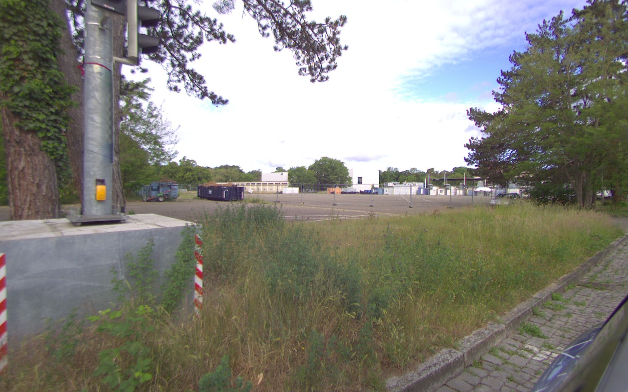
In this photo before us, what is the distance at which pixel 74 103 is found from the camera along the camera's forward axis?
6.16 m

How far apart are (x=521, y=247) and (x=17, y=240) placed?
24.5 feet

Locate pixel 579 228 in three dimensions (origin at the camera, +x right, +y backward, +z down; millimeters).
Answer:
(7483, -9019, 973)

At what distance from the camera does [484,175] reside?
32605 millimetres

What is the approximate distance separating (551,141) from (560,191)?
3852 millimetres

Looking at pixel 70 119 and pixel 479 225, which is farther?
pixel 479 225

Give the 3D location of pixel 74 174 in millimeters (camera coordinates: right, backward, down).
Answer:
(-4417, -6100, -314)

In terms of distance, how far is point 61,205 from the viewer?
213 inches

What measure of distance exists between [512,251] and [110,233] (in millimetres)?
7306

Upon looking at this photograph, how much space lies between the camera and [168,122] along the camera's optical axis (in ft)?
90.6

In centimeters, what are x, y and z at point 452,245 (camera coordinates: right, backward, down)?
(278, -633, 99)

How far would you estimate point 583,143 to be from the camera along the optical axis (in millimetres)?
22845

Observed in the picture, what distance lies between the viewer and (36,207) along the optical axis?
748 inches

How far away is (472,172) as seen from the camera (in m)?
35.1

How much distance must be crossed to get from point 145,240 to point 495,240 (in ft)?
26.4

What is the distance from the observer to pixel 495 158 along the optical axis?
106ft

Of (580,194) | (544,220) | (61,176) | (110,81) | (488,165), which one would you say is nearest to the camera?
(110,81)

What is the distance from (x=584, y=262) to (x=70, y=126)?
10.3m

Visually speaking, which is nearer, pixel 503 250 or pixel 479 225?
pixel 503 250

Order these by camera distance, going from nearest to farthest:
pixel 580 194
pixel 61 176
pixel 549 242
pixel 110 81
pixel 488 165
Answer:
pixel 110 81
pixel 61 176
pixel 549 242
pixel 580 194
pixel 488 165

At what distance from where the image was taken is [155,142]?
25.4m

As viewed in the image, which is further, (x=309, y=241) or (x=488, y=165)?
(x=488, y=165)

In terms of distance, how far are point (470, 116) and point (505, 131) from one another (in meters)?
9.66
